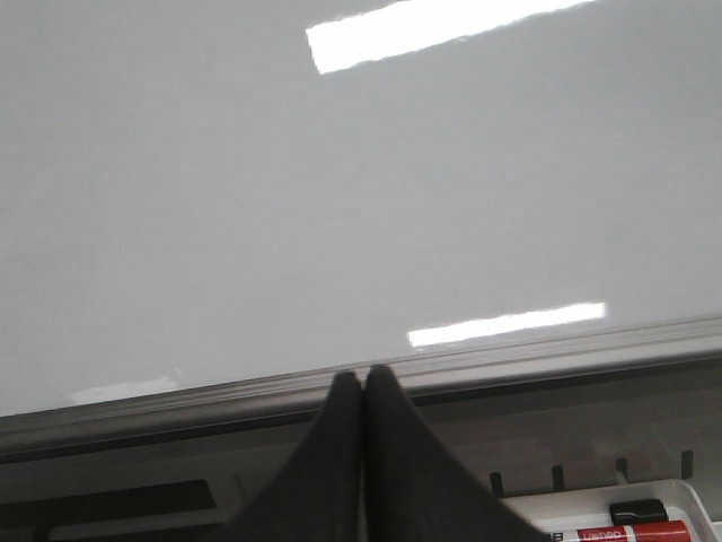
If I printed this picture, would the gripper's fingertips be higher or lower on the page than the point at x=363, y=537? higher
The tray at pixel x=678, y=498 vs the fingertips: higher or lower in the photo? lower
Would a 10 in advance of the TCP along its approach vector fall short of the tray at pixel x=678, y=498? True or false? false
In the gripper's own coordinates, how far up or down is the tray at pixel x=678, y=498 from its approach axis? 8.0 in down
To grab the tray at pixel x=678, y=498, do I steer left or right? right
